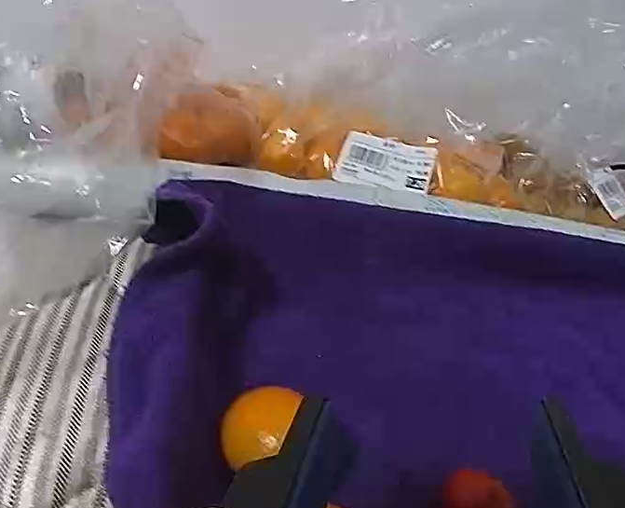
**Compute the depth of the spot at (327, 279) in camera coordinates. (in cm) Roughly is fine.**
26 cm, roughly.

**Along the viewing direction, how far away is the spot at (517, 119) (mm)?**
Roughly 379 mm.

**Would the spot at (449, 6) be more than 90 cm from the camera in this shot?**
no

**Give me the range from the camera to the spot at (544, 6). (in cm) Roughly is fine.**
Estimated at 38 cm.

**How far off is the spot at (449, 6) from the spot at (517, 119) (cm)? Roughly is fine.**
10 cm or so.

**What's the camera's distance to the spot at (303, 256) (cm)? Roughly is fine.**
I'd say 26 cm.

